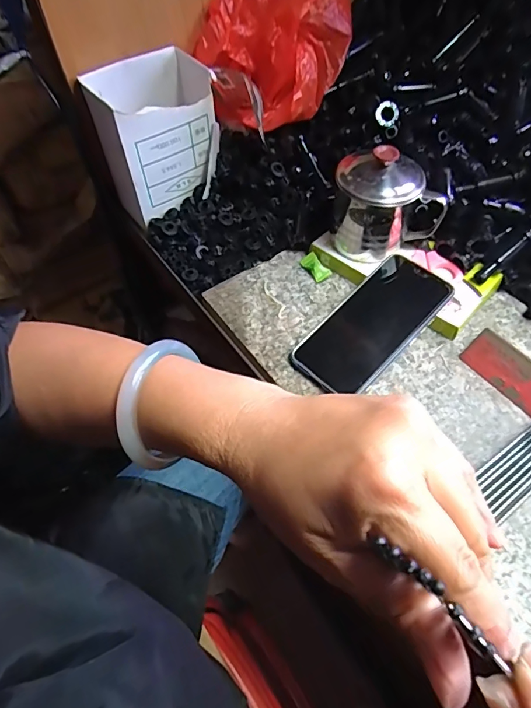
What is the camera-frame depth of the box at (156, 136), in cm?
50.7
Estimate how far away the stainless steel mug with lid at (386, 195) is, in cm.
44.2
